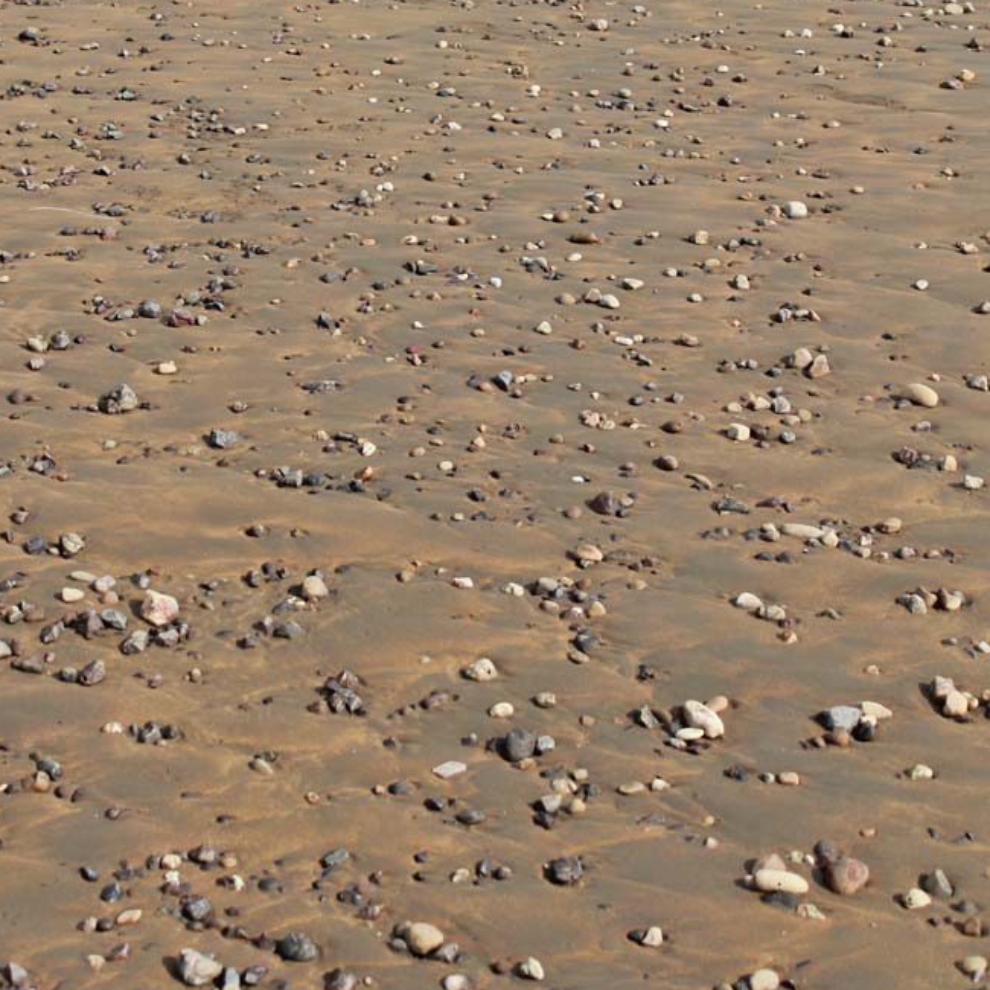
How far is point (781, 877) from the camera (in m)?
4.11
